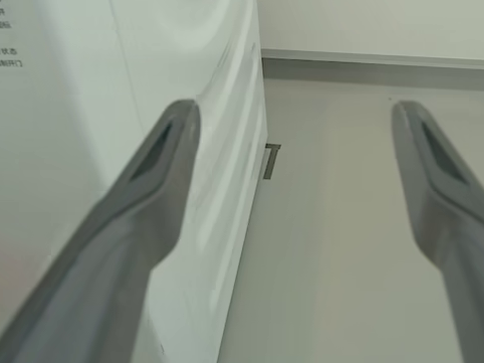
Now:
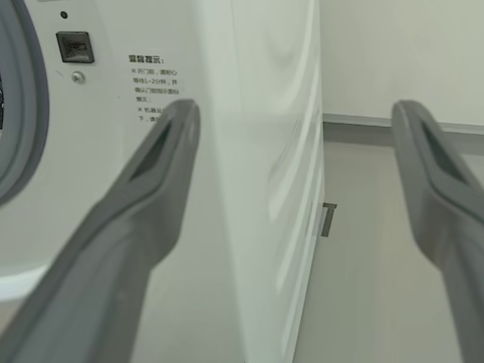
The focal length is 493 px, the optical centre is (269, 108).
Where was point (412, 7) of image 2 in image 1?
out of view
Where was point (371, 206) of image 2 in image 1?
[316, 146]
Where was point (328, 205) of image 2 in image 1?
[272, 146]
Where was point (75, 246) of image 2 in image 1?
on the gripper
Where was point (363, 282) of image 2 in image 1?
[305, 226]
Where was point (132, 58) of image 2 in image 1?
out of view
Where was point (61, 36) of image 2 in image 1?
out of view
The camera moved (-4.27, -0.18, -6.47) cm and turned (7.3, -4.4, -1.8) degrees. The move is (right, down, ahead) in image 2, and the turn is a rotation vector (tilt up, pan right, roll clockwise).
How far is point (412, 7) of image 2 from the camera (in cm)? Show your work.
Match in image 1: out of view, so can't triangulate
Depth by eye ≈ 85.7 cm
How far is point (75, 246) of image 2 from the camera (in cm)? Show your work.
Match in image 1: it moves with the camera, so can't triangulate
Depth by eye ≈ 7.4 cm
